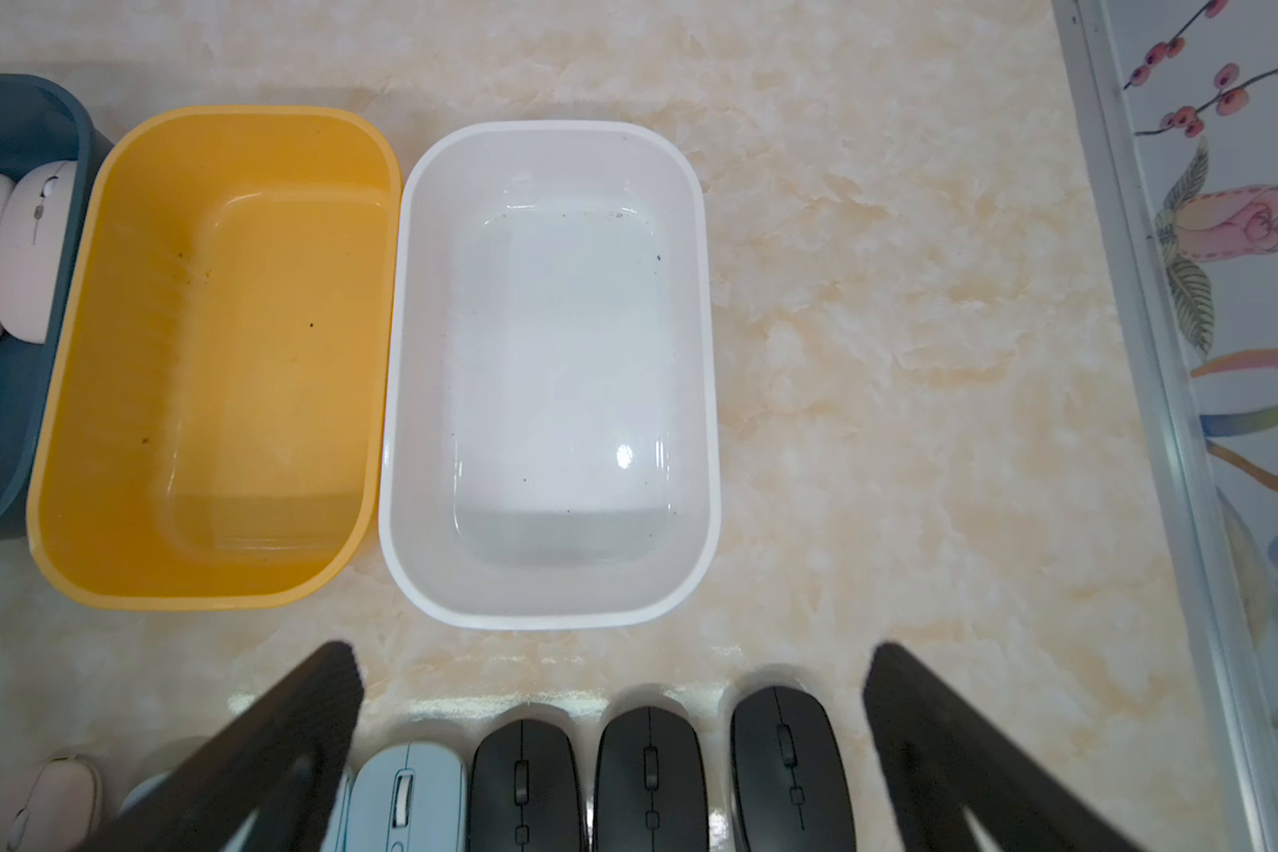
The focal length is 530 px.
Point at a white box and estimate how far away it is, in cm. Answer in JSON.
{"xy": [397, 335], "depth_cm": 26.9}
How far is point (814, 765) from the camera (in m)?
0.270
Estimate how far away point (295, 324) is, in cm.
33.4
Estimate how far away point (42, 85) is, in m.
0.293
